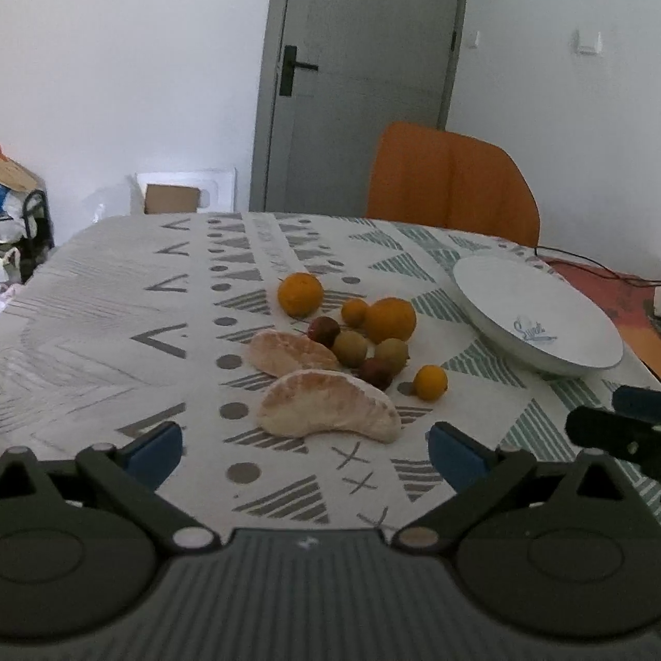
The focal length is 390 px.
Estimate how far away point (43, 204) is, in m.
1.383
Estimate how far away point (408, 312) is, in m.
0.293
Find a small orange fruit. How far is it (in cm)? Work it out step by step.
Pixel: (300, 293)
Opposite edges: (281, 306), (319, 281)
Span in pixels = sqrt((319 - 281)^2 + (306 - 281)^2) = 45 px
True span ≈ 3.7 cm
Distance from the camera = focal length * true span / span in pixels = 390 * 3.7 / 45 = 32.1 cm
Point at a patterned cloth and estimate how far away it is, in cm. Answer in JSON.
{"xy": [130, 332], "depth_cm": 27.4}
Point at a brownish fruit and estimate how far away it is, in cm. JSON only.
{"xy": [323, 330], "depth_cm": 28.0}
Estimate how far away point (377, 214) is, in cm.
71.8
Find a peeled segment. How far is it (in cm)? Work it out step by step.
Pixel: (306, 402)
Opposite edges: (262, 401), (395, 409)
Span in pixels = sqrt((395 - 262)^2 + (409 - 401)^2) = 133 px
True span ≈ 8.1 cm
Distance from the camera = focal length * true span / span in pixels = 390 * 8.1 / 133 = 23.8 cm
